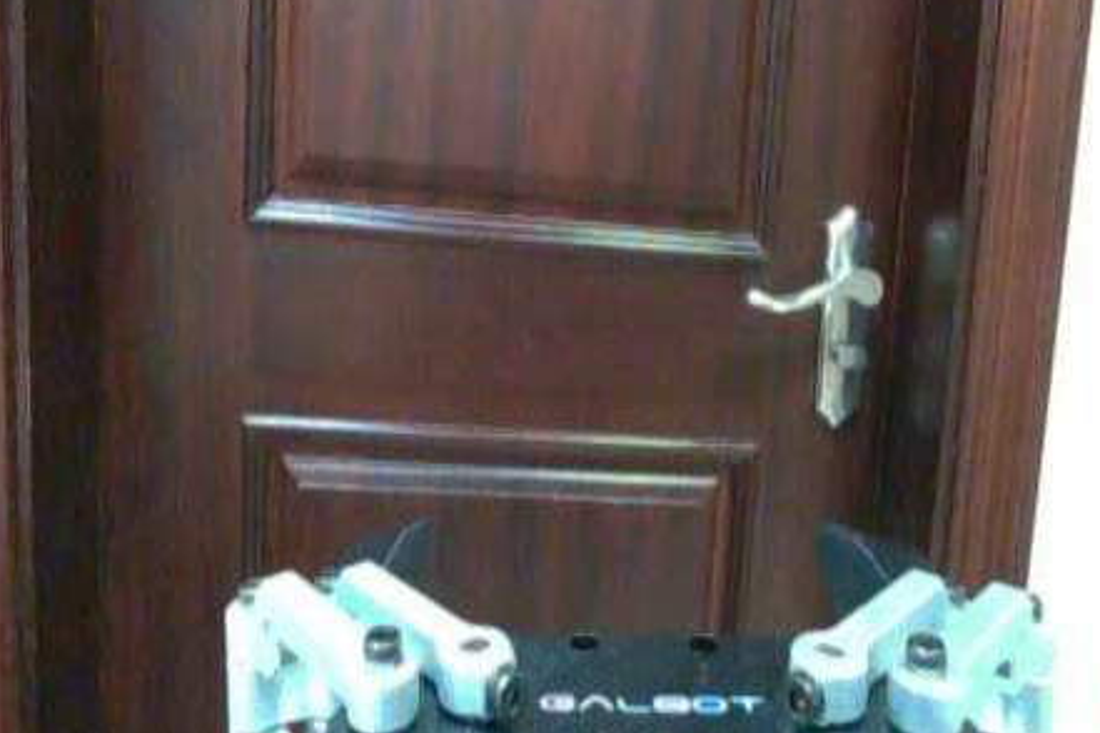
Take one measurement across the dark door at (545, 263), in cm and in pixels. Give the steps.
Real size: about 66.1 cm
Opposite edges: (101, 263), (889, 263)
Size in pixels = 889 - 101 = 788 px
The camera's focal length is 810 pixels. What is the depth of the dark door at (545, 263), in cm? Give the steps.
Distance from the camera = focal length * real size / size in pixels = 810 * 66.1 / 788 = 67.9 cm
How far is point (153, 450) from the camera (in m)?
0.668
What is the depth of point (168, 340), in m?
0.662
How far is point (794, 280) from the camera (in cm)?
71.1
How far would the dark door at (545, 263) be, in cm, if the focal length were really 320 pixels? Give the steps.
Distance from the camera = focal length * real size / size in pixels = 320 * 66.1 / 788 = 26.8 cm
